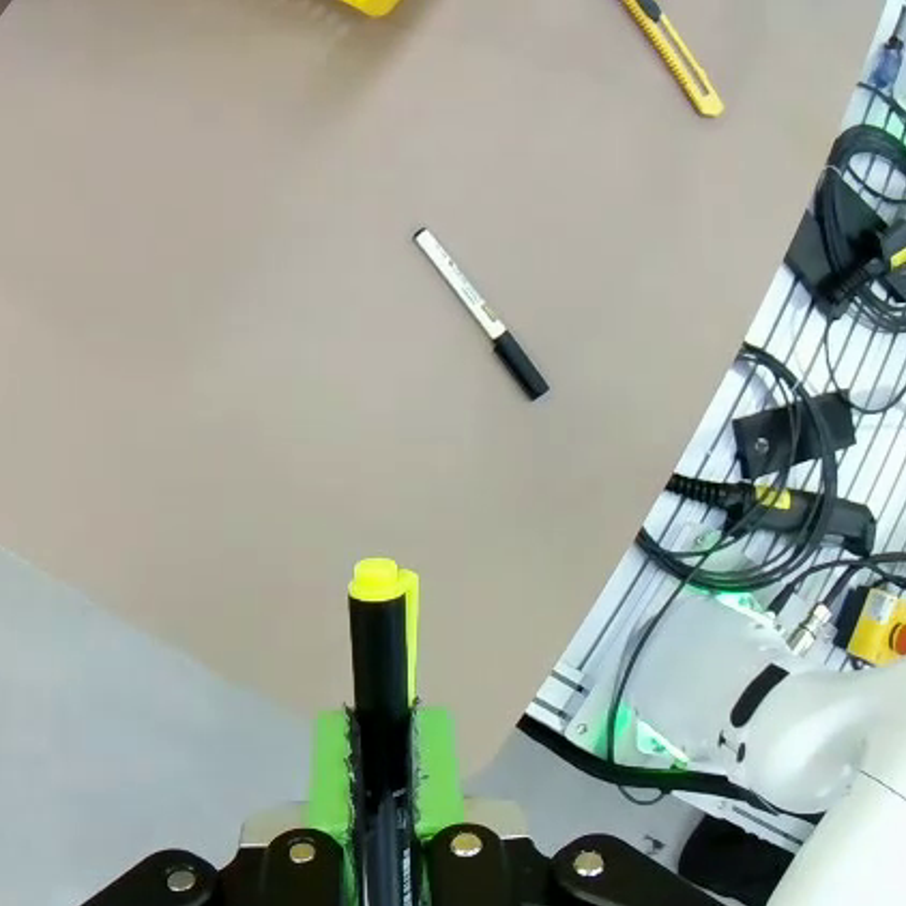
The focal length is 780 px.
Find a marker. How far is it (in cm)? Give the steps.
Location: (512, 353)
Opposite edges: (420, 230), (540, 394)
Apparent size = √((540 − 420)² + (394 − 230)²) = 203 px
Real size ≈ 13.6 cm
Distance from the camera = focal length × real size / apparent size = 780 × 13.6 / 203 = 52.3 cm
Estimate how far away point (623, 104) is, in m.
0.494
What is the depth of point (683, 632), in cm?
67.2
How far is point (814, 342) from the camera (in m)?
0.687
